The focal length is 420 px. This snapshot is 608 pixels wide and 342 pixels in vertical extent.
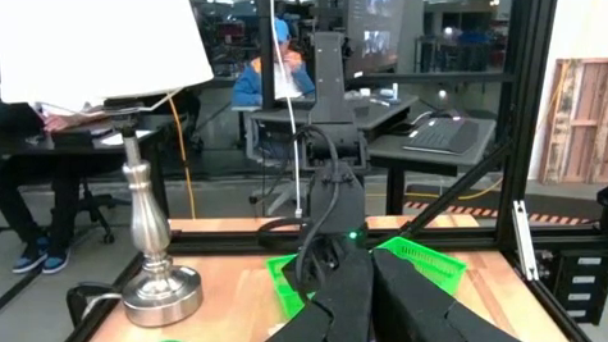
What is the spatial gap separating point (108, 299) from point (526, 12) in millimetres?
871

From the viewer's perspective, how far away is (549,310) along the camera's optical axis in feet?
2.172

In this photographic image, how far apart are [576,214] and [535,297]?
2688mm

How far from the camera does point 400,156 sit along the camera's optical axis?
4.240 ft

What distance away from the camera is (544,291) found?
69.7 centimetres

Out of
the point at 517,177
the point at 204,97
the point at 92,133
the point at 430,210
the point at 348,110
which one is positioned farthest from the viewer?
the point at 204,97

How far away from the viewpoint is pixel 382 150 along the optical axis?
1.346m

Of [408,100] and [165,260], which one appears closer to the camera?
[165,260]

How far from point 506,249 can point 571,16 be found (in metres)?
3.293

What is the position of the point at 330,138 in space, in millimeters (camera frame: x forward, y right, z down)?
(499, 33, -38)

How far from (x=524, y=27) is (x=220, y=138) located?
11.739 feet

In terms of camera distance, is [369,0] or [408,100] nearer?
[369,0]

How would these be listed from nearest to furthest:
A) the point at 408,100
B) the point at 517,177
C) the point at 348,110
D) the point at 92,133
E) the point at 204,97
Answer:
the point at 348,110, the point at 517,177, the point at 408,100, the point at 92,133, the point at 204,97

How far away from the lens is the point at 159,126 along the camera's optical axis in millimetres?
2333

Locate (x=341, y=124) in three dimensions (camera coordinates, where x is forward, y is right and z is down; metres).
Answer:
(0.546, 0.049, -0.060)

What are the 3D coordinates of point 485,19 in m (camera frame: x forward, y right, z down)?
(3.498, 1.548, -1.283)

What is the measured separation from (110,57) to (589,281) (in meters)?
0.972

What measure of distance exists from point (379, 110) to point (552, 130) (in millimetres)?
2649

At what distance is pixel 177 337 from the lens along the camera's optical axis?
2.066 ft

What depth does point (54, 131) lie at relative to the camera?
214.9cm

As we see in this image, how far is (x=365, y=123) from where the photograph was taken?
138.2 cm

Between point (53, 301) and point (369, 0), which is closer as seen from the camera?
point (369, 0)

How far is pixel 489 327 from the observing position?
0.202ft
